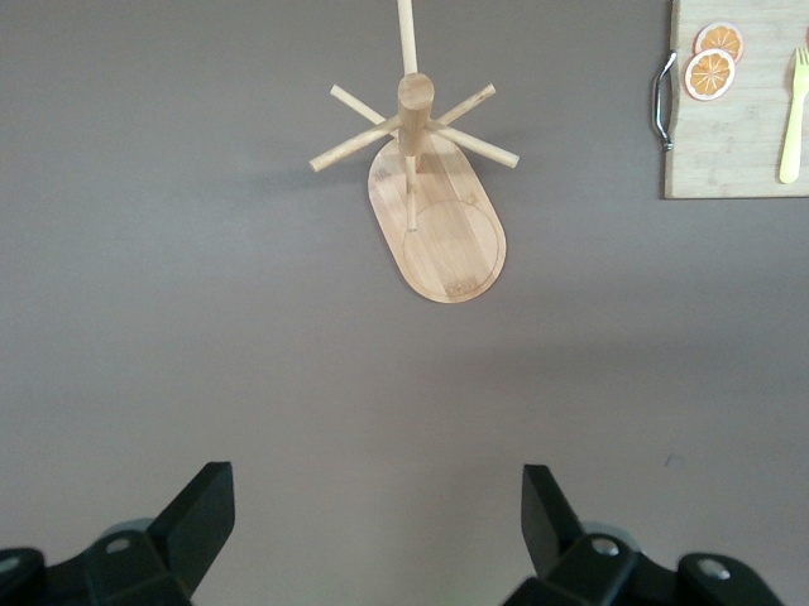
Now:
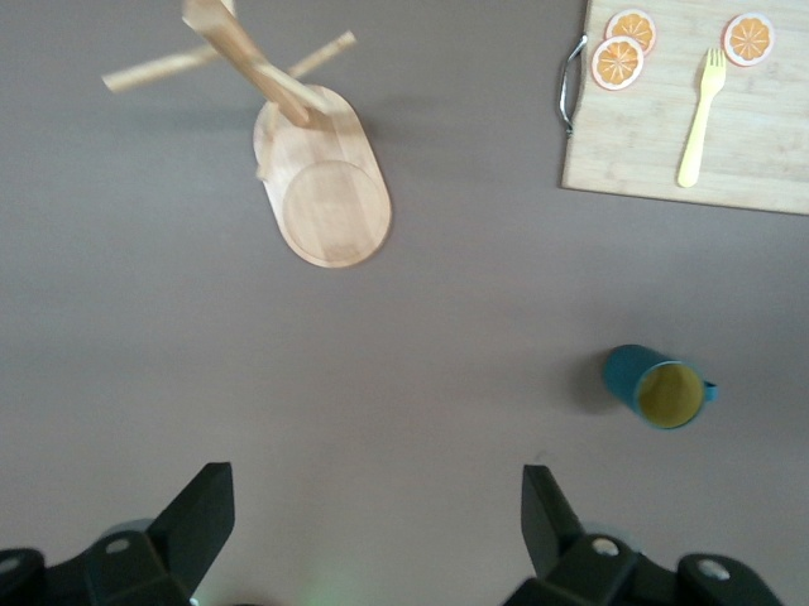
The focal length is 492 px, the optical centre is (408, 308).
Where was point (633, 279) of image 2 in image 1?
[743, 278]
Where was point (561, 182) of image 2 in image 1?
[664, 194]
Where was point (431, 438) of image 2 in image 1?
[563, 456]
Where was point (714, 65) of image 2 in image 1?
[804, 63]
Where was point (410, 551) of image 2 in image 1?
hidden
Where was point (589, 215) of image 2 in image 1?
[693, 221]
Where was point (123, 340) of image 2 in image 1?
[256, 396]
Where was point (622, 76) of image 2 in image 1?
[715, 86]
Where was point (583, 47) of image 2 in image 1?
[673, 64]
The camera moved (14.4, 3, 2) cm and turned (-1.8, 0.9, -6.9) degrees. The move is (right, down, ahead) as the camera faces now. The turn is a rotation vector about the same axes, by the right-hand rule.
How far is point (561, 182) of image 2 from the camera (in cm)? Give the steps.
Match in image 1: (664, 194)
Lens distortion: small
Without the rotation = (664, 194) rotated by (1.8, -0.9, 6.9) degrees = (669, 210)
Shift in x = 669 - 561 = 108 px
Pixels from centre = 669 - 408 = 261 px
Depth = (focal length · move right - pixels from centre · move ahead) / shift = (492 · 14.4 - 261 · 2) / 108 = (7084.8 - 522) / 108 = 6562.8 / 108 = 60.8 cm
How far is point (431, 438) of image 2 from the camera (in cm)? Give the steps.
Match in image 1: (563, 456)
Lens distortion: small
Without the rotation = (563, 456) rotated by (1.8, -0.9, 6.9) degrees = (535, 455)
Shift in x = 535 - 431 = 104 px
Pixels from centre = 535 - 408 = 127 px
Depth = (focal length · move right - pixels from centre · move ahead) / shift = (492 · 14.4 - 127 · 2) / 104 = (7084.8 - 254) / 104 = 6830.8 / 104 = 65.7 cm
